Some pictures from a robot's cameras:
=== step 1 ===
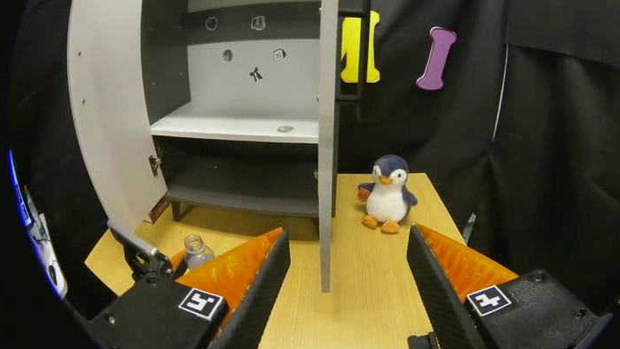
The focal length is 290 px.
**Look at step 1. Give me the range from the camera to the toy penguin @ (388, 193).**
72.6 centimeters

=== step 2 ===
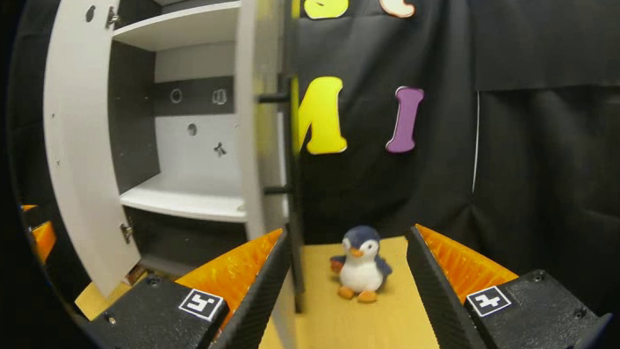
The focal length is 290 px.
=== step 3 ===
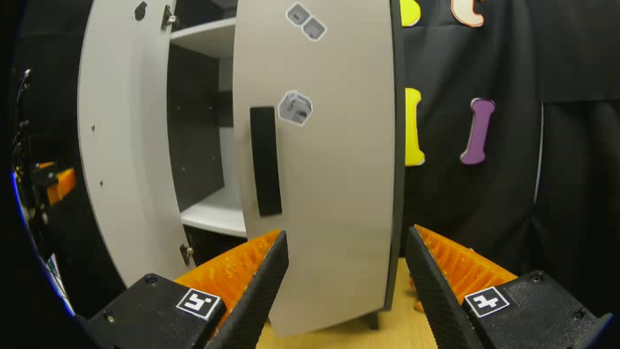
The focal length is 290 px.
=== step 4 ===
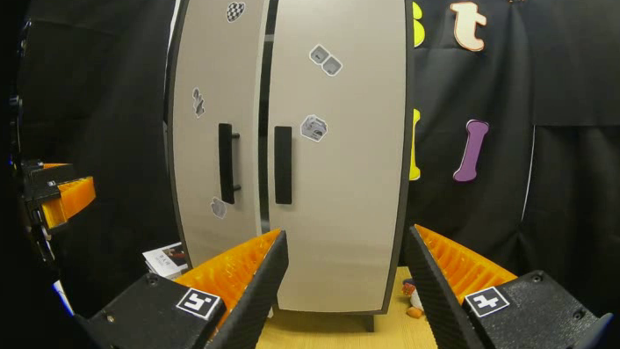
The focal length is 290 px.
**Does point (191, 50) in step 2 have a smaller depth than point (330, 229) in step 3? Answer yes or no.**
No

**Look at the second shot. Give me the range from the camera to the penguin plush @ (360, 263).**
68.3 centimeters

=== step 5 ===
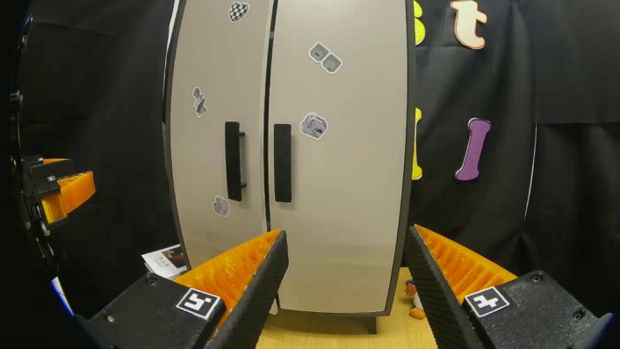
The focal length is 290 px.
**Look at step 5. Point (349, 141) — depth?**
44.6 centimeters

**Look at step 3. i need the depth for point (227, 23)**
43.3 centimeters

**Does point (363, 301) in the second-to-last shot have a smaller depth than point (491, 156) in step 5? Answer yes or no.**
Yes

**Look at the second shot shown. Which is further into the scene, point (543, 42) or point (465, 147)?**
Point (465, 147)

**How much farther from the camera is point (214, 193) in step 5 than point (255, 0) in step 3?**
23.5 centimeters

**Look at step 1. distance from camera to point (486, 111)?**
102.7 centimeters

